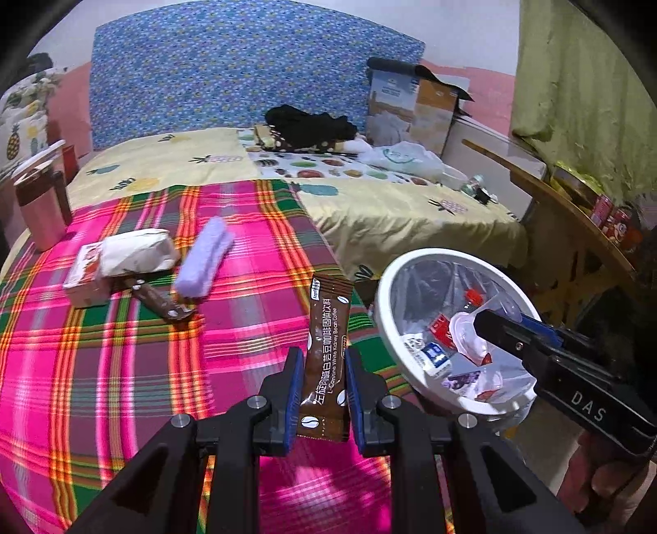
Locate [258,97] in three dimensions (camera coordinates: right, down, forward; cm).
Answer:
(-35.1, -100.0, 101.4)

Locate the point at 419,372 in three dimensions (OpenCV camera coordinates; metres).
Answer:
(0.081, 0.073, 0.200)

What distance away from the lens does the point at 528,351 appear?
9.8 cm

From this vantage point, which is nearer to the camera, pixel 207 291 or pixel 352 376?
pixel 352 376

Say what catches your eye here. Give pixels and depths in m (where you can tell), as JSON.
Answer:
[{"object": "plaid cloth", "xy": [123, 362], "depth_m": 0.158}, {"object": "bed", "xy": [390, 197], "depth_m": 0.715}, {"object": "small box", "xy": [84, 275]}, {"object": "white trash bin", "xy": [384, 329], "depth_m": 0.233}, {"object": "wooden table", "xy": [575, 214]}, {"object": "brown-handled knife", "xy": [160, 302], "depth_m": 0.196}]

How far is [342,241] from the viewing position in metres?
0.606

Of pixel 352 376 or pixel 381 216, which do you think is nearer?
pixel 352 376

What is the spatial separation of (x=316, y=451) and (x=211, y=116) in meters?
1.444

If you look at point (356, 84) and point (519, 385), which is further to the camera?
point (356, 84)

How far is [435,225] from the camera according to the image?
0.672 metres

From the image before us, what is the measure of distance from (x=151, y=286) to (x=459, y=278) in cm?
40.1

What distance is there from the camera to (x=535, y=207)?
802mm

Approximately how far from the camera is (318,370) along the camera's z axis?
0.373ft

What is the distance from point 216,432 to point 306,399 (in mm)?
46

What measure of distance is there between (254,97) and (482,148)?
1.159 m

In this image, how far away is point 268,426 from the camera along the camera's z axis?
0.222 ft

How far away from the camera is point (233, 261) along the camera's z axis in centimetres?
27.1

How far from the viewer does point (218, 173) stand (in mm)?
655
